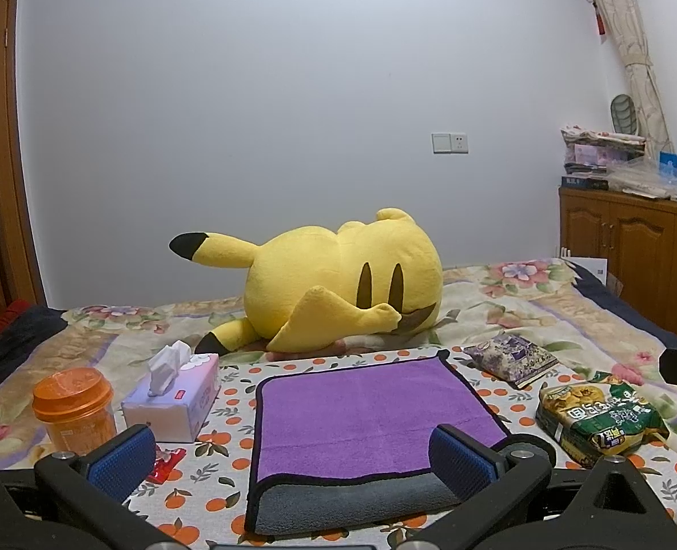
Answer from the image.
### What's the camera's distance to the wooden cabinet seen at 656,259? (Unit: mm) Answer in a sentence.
Relative to the camera, the wooden cabinet seen at 656,259 sits at a depth of 1286 mm.

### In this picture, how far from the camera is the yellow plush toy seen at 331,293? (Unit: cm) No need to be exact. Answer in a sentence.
The camera sees the yellow plush toy seen at 331,293 at a depth of 69 cm.

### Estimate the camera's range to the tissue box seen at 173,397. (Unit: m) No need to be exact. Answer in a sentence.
The z-distance from the camera to the tissue box seen at 173,397 is 0.46 m.

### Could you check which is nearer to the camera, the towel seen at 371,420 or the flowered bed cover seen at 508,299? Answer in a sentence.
In the depth comparison of the towel seen at 371,420 and the flowered bed cover seen at 508,299, the closer one is the towel.

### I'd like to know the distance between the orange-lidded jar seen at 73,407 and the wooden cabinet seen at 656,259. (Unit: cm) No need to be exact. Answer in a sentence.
The direct distance between the orange-lidded jar seen at 73,407 and the wooden cabinet seen at 656,259 works out to 176 cm.

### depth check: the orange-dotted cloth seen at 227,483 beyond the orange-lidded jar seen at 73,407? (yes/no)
yes

